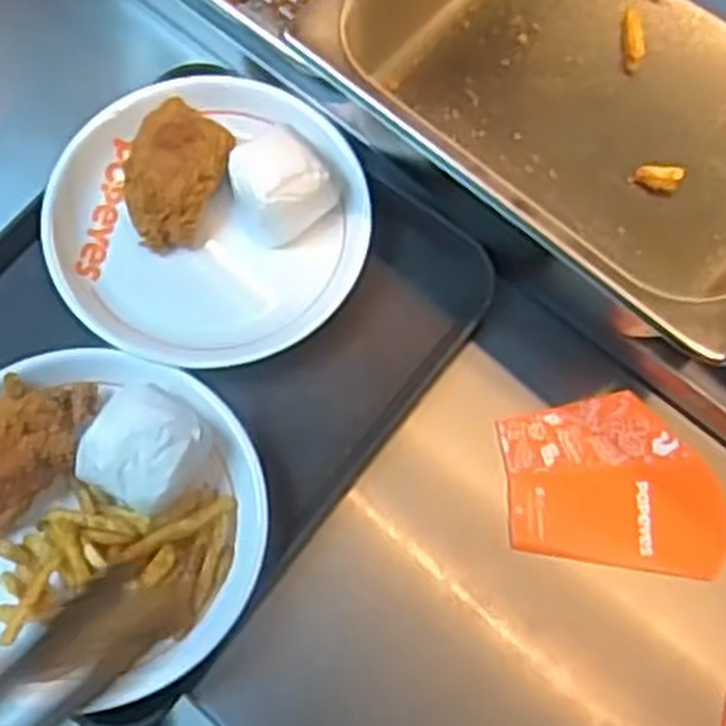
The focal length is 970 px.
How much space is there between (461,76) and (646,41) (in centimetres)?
13.6

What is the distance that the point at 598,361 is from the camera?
0.70 m

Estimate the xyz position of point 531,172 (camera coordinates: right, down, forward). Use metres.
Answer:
(0.115, -0.132, 0.684)

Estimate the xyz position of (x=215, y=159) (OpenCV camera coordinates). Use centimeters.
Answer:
(-10.2, -14.0, 66.5)

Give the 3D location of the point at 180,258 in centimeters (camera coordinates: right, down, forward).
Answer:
(-13.0, -7.3, 67.8)

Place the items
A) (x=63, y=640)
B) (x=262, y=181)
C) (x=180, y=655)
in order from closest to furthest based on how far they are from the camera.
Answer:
(x=63, y=640) → (x=180, y=655) → (x=262, y=181)

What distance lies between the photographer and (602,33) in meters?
0.73

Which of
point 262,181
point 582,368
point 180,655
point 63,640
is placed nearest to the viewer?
point 63,640

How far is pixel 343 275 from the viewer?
26.08 inches

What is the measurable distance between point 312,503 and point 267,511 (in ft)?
0.13

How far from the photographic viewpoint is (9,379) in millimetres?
602

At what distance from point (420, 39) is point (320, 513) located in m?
0.35

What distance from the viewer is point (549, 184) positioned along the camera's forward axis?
2.239 ft

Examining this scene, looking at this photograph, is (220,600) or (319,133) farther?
(319,133)

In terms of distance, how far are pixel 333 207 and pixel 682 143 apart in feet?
0.82

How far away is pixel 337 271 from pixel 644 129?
24.2 centimetres

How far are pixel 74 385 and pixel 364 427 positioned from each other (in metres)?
0.19

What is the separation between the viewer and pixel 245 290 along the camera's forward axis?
66.9cm

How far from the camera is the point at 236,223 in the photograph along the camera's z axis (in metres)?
0.68

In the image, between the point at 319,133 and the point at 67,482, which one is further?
the point at 319,133

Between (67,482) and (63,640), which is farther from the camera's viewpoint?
(67,482)

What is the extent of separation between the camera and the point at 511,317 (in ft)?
2.32

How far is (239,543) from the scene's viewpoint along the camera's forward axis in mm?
601
